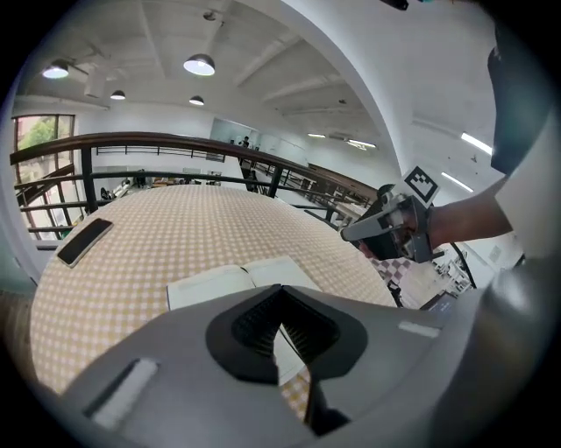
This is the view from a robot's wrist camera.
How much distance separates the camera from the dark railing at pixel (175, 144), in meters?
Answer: 0.578 m
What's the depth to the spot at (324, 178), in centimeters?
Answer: 140.8 cm
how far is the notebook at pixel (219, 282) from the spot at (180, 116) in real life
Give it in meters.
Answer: 7.429 m
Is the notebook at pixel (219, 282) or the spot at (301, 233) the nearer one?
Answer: the notebook at pixel (219, 282)
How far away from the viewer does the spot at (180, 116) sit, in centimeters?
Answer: 401.2 cm
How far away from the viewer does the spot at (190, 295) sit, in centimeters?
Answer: 18.6 cm
